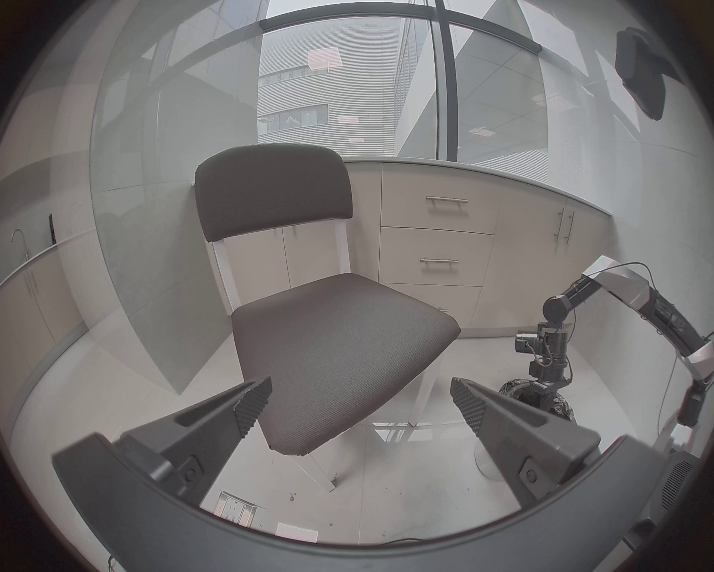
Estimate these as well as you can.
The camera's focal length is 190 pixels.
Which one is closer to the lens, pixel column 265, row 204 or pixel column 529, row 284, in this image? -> That would be pixel column 265, row 204.
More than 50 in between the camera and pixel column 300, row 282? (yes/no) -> No
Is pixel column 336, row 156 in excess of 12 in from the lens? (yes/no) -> Yes
